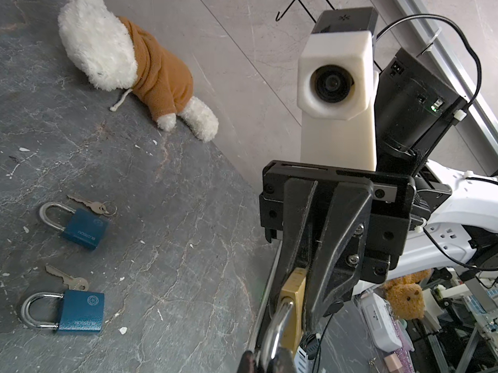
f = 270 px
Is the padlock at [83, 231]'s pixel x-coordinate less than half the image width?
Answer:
Yes.
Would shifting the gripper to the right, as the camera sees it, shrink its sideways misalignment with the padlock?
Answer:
No.
